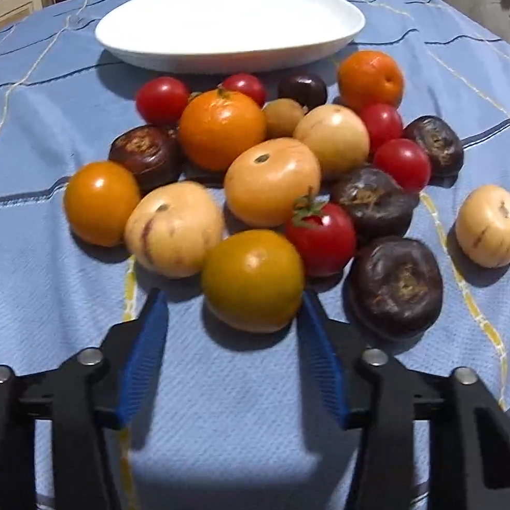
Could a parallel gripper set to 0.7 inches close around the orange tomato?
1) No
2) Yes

1) No

